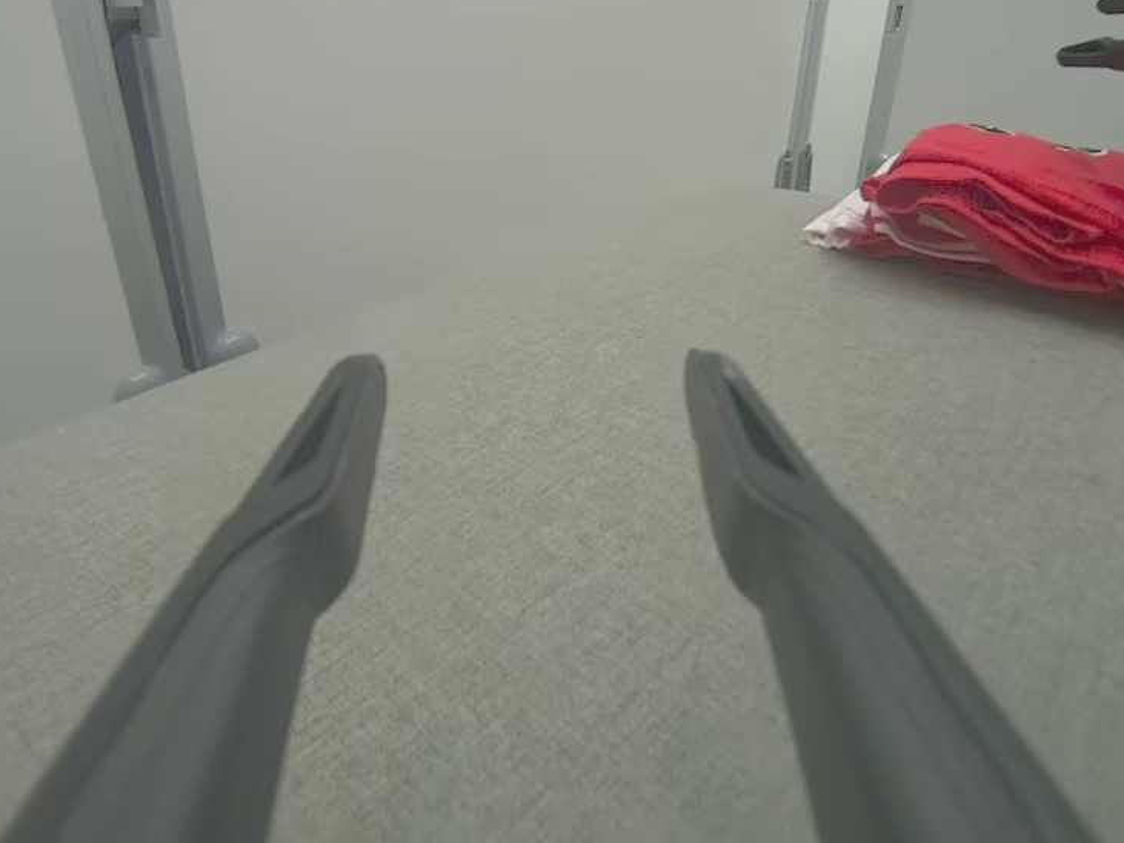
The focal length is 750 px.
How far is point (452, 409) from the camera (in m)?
0.254
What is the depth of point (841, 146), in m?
1.230
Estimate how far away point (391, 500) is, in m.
0.210
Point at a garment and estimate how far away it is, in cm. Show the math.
Pixel: (1040, 211)
Endpoints: (1048, 290), (1081, 147)
Apparent span = sqrt((1081 - 1048)**2 + (290 - 147)**2) = 147 px
True span ~ 6.5 cm
Distance from the camera = focal length * true span / apparent span = 750 * 6.5 / 147 = 33.2 cm
